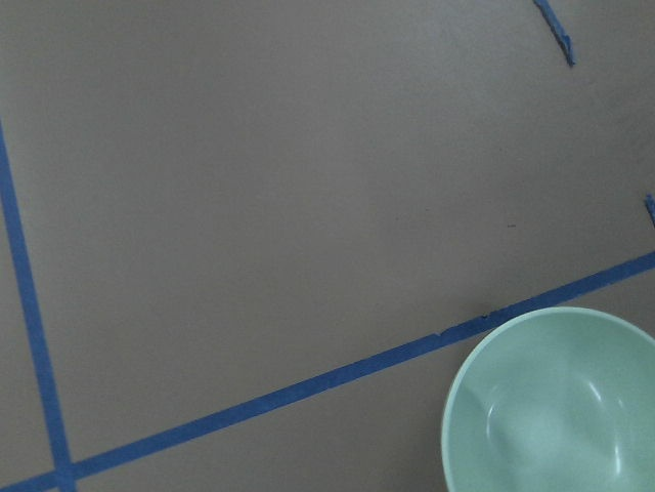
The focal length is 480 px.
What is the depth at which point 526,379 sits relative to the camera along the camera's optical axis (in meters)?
0.286

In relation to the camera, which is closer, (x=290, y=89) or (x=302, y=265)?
(x=302, y=265)

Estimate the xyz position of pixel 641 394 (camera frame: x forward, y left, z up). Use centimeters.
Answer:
(26.9, -17.8, -8.2)

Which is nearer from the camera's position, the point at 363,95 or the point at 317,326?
the point at 317,326

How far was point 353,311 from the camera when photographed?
30.1cm

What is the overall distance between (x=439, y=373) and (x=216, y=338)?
139 millimetres

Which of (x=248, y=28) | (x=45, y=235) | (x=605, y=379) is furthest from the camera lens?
(x=248, y=28)

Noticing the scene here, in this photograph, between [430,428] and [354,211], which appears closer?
[430,428]

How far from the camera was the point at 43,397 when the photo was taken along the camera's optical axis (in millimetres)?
287

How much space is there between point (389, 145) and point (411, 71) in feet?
0.191

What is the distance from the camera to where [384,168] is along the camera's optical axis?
1.055 feet

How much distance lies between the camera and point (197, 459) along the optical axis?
280 millimetres

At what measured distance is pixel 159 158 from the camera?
321 millimetres

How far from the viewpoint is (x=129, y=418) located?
285mm

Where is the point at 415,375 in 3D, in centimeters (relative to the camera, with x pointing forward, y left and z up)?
(29.3, -5.3, -7.8)

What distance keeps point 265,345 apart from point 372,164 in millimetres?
138

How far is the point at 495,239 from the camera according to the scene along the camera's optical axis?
31.1 centimetres

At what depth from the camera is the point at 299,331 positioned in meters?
0.297

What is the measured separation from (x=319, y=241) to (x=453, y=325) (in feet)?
0.329

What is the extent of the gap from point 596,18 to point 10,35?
0.425 metres

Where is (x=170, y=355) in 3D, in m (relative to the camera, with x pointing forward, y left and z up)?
(0.293, 0.097, -0.065)

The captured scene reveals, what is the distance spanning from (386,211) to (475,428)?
14.3cm

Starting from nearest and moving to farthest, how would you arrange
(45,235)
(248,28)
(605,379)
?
(605,379), (45,235), (248,28)
